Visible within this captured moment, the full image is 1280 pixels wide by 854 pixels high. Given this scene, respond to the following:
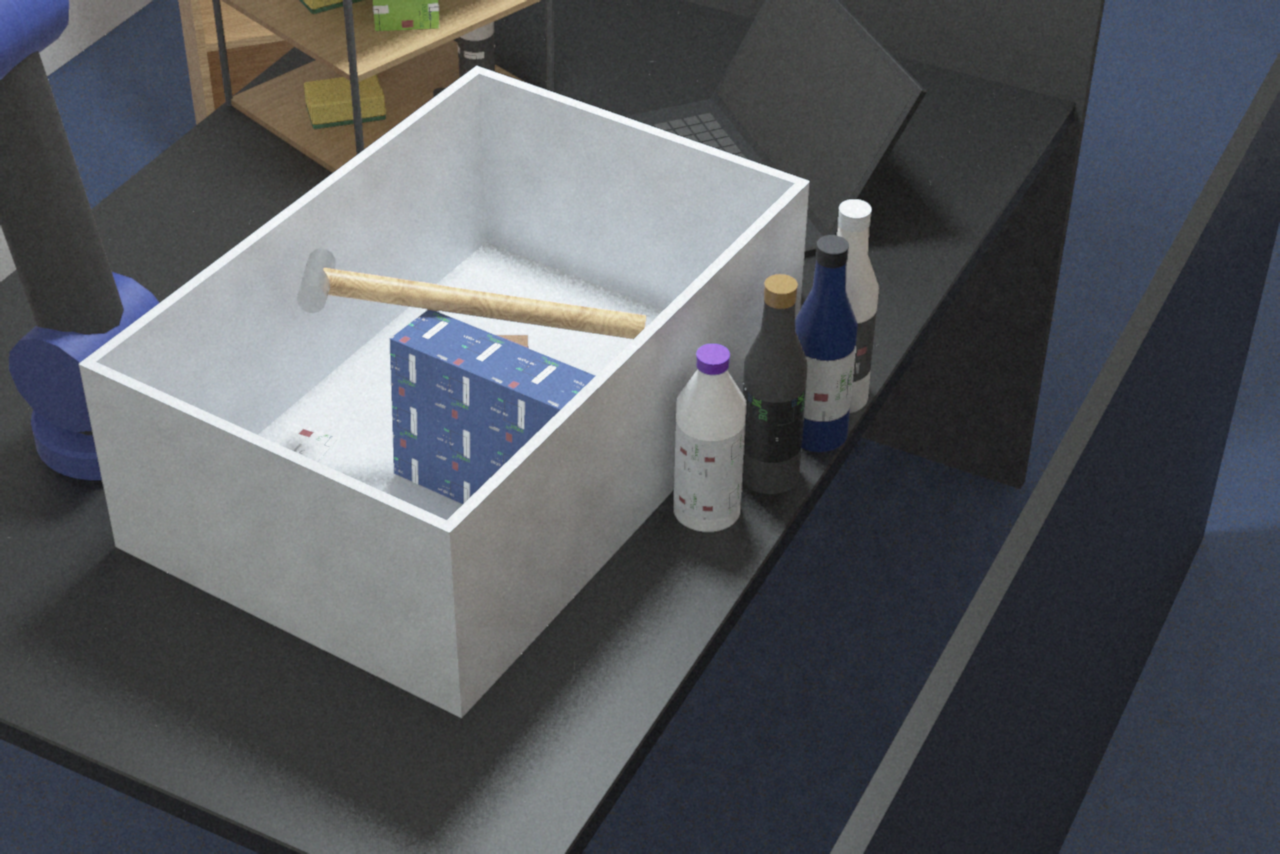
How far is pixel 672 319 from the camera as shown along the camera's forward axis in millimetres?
1966

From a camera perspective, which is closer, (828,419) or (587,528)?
(587,528)

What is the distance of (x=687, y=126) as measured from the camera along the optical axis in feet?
8.495

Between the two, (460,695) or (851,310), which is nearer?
(460,695)

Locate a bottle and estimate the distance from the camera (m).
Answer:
(774, 394), 2.026 m

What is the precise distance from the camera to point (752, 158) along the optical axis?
2537mm

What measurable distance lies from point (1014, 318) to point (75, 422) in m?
1.334

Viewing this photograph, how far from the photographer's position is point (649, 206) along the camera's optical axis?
2252mm

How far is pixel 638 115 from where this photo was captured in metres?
2.607

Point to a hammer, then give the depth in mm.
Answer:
(456,300), 2044 mm

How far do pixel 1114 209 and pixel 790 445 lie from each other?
170.3 centimetres

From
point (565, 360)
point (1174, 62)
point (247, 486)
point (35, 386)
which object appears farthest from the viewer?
point (1174, 62)

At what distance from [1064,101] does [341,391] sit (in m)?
1.008

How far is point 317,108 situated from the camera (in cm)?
256.5

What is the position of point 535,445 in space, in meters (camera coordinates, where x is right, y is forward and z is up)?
(-0.088, 1.822, -0.016)

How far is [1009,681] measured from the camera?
184.3cm

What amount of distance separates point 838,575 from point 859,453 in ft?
0.843

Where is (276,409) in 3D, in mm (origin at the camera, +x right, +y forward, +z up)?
(-365, 2175, 18)

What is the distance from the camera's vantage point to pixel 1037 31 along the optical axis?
2629 millimetres
